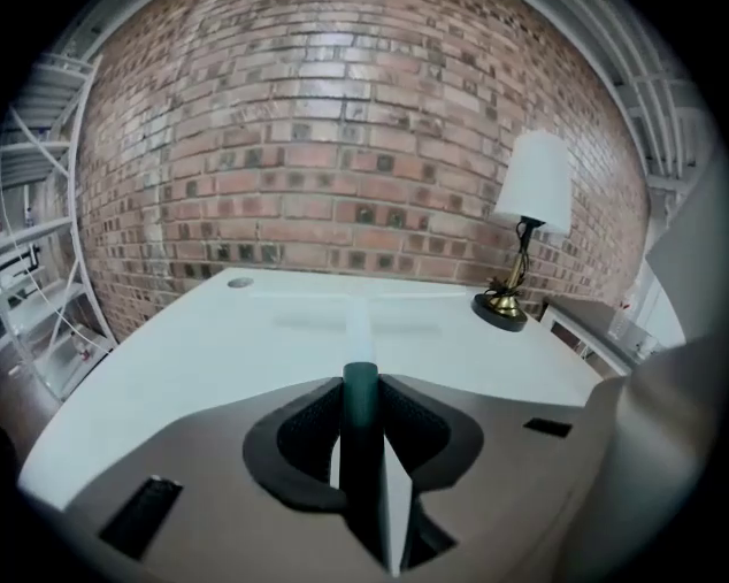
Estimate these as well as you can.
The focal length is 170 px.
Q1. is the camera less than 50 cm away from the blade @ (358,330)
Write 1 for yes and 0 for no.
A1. 1

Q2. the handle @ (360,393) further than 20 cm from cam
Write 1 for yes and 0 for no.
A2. 0

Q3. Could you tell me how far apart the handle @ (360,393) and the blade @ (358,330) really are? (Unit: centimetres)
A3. ~16.5 cm

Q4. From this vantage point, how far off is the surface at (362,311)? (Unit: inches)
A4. Approximately 12.3 in.

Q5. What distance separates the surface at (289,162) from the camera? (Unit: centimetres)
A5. I'd say 32.5 cm.

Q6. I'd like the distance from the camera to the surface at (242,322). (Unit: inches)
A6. 9.2 in, roughly.

